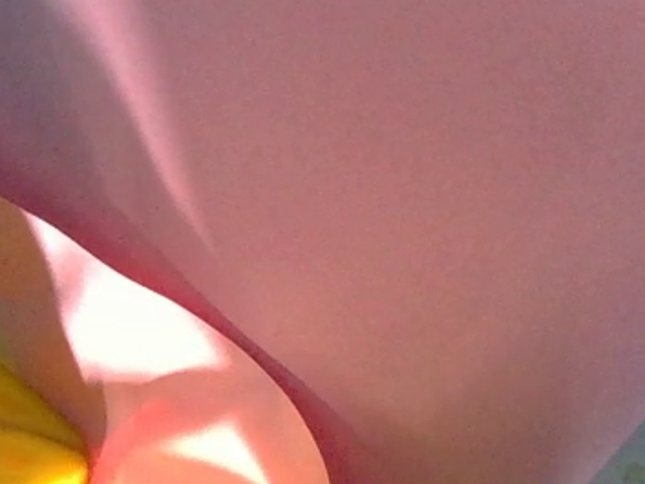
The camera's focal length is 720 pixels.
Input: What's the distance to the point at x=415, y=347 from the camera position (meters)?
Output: 0.083 m
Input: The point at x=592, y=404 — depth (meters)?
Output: 0.077 m
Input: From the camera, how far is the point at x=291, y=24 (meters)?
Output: 0.083 m
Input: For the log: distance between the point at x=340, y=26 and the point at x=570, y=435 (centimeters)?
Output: 5.2 cm
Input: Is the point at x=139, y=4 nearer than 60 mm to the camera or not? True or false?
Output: false
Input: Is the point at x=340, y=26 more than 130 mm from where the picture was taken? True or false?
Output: false
